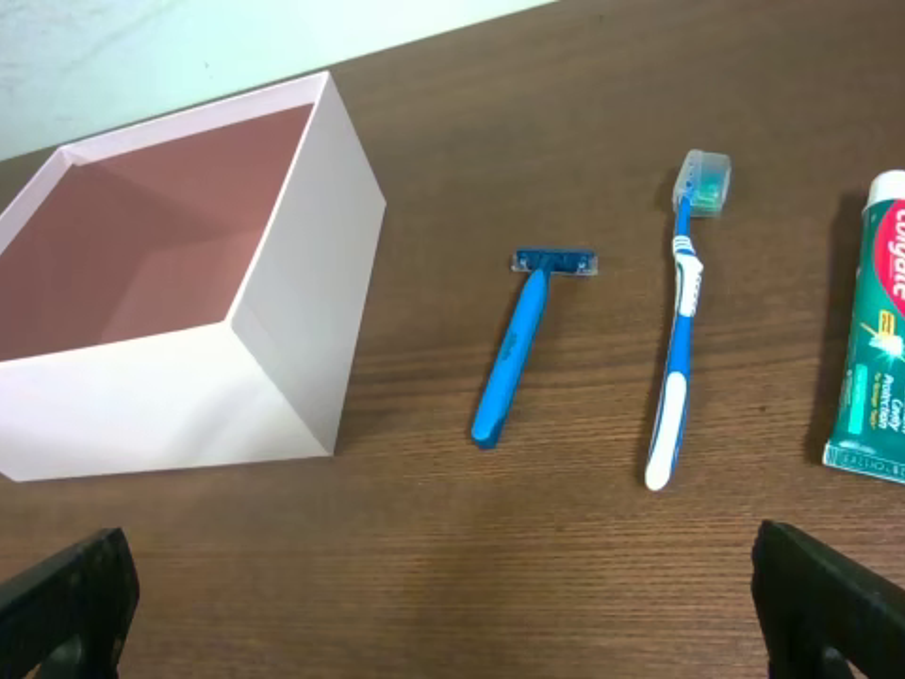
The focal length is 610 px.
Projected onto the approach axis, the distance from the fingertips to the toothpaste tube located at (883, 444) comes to 0.099 m.
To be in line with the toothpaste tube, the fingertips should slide 0.151 m to the right.
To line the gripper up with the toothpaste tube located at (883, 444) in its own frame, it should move 0.151 m to the right and 0.045 m down.
